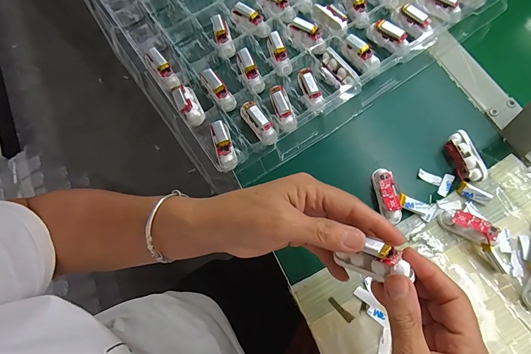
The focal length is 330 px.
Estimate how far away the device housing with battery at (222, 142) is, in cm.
37.8
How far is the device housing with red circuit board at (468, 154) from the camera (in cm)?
36.6
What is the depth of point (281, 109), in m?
0.381
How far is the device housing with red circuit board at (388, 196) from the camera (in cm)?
35.6
